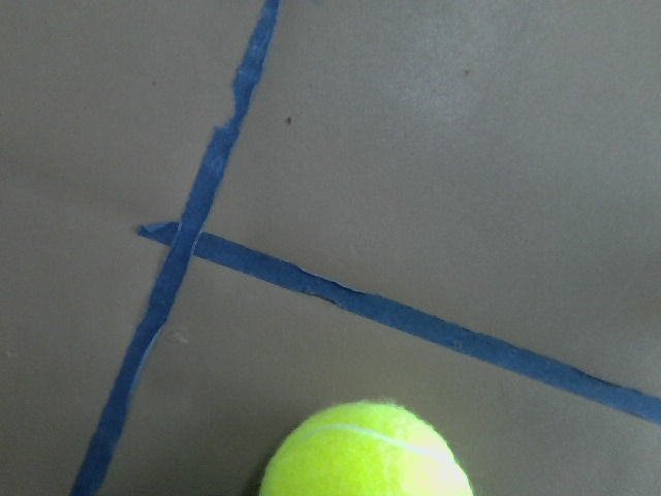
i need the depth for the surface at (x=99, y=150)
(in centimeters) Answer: Around 20.5 cm
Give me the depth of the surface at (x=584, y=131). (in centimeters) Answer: Around 21.0 cm
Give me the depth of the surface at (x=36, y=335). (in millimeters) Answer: Around 200 mm
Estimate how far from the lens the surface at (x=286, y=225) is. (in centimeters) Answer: Around 20.5 cm
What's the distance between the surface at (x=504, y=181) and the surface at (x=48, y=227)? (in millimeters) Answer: Around 197 mm
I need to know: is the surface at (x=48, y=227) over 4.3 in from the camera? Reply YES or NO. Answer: YES
